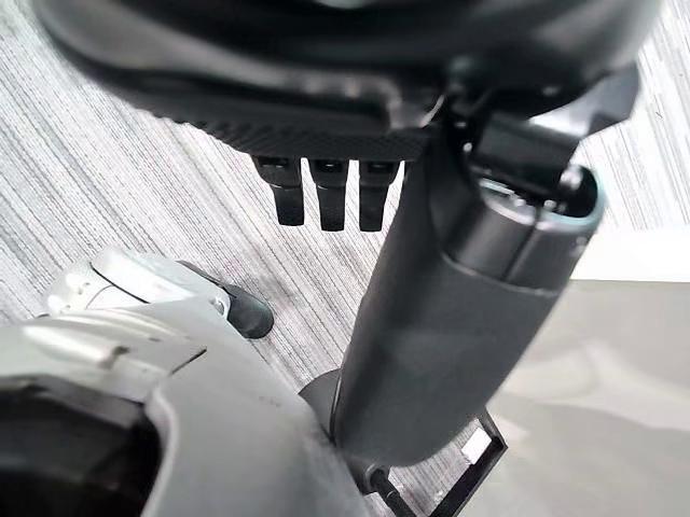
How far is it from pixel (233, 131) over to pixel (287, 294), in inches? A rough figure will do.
25 inches or so.
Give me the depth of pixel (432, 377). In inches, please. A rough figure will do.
It's 3 inches away.
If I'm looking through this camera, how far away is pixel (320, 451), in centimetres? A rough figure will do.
The camera is 14 centimetres from pixel (320, 451).
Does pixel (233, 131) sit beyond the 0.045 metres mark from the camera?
yes
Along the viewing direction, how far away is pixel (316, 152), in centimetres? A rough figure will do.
7 centimetres or so.
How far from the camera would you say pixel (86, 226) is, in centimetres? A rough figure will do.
Around 54 centimetres.
